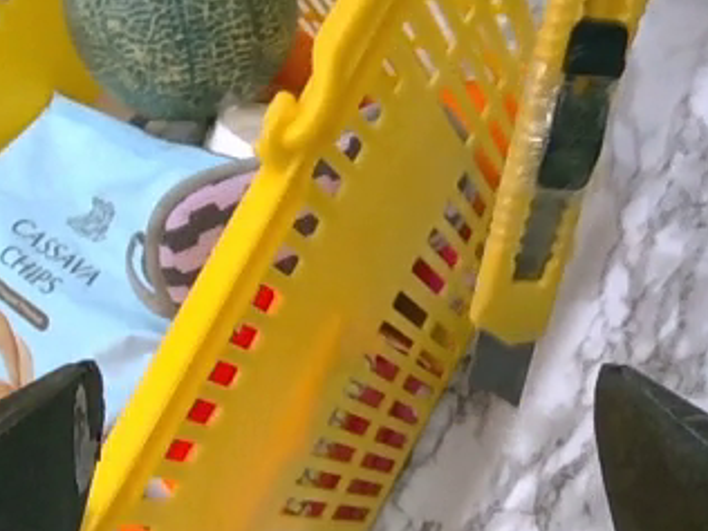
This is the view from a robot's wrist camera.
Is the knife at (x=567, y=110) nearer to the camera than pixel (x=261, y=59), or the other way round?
the knife at (x=567, y=110)
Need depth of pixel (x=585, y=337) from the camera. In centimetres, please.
46.0 cm
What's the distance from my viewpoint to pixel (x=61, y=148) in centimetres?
50.3 cm
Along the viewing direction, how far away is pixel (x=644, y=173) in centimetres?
47.6 cm
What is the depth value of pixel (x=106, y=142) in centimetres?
49.0 cm
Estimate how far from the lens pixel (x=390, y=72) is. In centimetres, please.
32.7 cm
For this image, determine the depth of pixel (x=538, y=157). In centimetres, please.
20.3 cm
